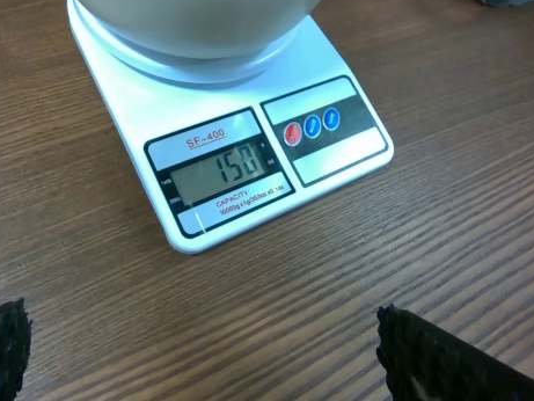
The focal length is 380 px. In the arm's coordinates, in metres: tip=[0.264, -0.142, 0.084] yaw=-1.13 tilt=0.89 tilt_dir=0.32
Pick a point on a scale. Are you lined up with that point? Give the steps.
Scale: pixel (251, 130)
Where the gripper would land if it went straight down: (182, 342)
Offset right in the picture ~ 0.032 m
Offset up in the picture ~ 0.111 m
Picture right, in the arm's axes = (cos(yaw), sin(yaw)) = (cos(-1.13), sin(-1.13)) = (0.427, -0.904)
Picture up, in the arm's axes = (-sin(yaw), cos(yaw)) = (0.904, 0.427)
Move = offset right * picture right + offset up * picture up = 0.032 * (0.427, -0.904) + 0.111 * (0.904, 0.427) = (0.114, 0.018) m
Goal = tip + move = (0.264, -0.142) + (0.114, 0.018) = (0.378, -0.124) m
Distance to move = sqrt(0.114**2 + 0.018**2) = 0.115 m
Lined up (within 0.02 m)? 0.115 >= 0.02, so no
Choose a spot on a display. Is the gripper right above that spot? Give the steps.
Display: pixel (226, 169)
Where the gripper would land if it went straight down: (182, 342)
Offset right in the picture ~ 0.018 m
Offset up in the picture ~ 0.085 m
Picture right, in the arm's axes = (cos(yaw), sin(yaw)) = (cos(-1.13), sin(-1.13)) = (0.427, -0.904)
Picture up, in the arm's axes = (-sin(yaw), cos(yaw)) = (0.904, 0.427)
Move = offset right * picture right + offset up * picture up = 0.018 * (0.427, -0.904) + 0.085 * (0.904, 0.427) = (0.085, 0.020) m
Goal = tip + move = (0.264, -0.142) + (0.085, 0.020) = (0.349, -0.122) m
Distance to move = sqrt(0.085**2 + 0.020**2) = 0.087 m
Lined up (within 0.02 m)? 0.087 >= 0.02, so no
